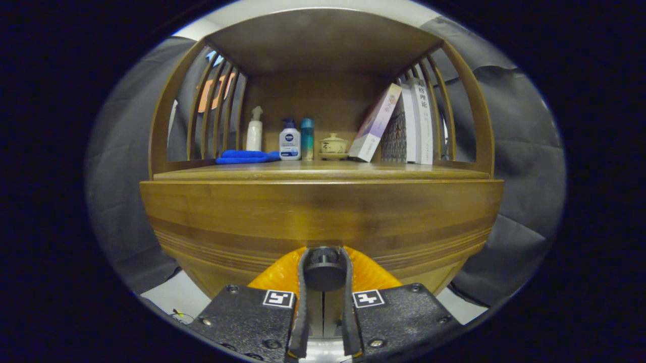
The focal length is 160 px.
### How far away from the viewer does the blue-capped bottle at pixel (289, 140) sit?
43.9 cm

### What is the true 3D distance from the black knob at pixel (324, 272) to the small lidded cup at pixel (333, 145)?
35.8 cm

### The small lidded cup at pixel (333, 145) or the blue cloth at pixel (245, 157): which one is nearer the camera?
the blue cloth

### Please report the distance between the lens and the wooden drawer at pixel (323, 217).
15.1 cm

